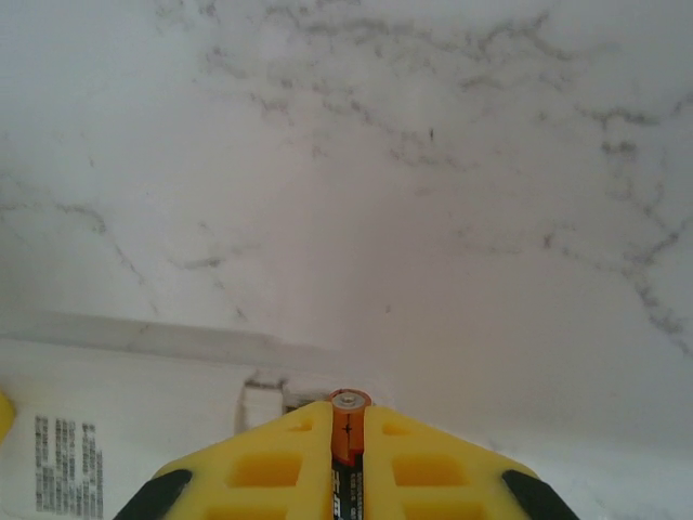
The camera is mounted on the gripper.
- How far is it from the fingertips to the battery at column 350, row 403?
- 0.5 centimetres
